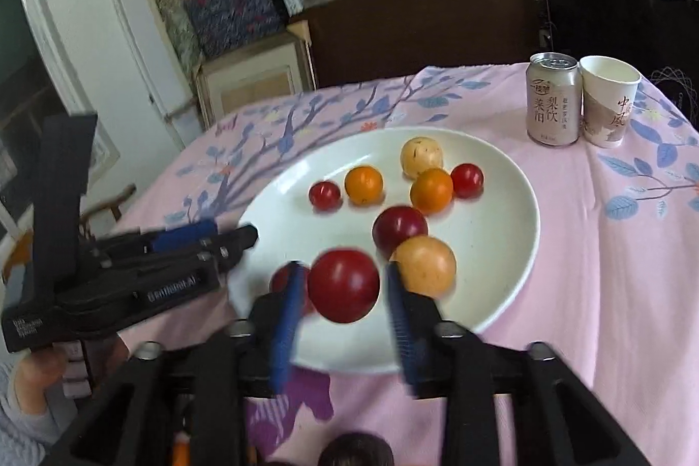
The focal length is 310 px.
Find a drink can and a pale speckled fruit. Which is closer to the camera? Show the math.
Drink can: pixel (554, 75), depth ≈ 24.1 cm
Pale speckled fruit: pixel (421, 153), depth ≈ 28.5 cm
Compare the depths: 24.1 < 28.5
Answer: drink can
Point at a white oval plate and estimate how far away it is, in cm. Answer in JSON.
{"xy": [492, 234], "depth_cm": 22.1}
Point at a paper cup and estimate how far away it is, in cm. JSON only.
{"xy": [611, 121], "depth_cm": 22.6}
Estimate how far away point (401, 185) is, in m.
0.303
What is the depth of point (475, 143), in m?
0.277
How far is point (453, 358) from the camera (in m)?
0.068
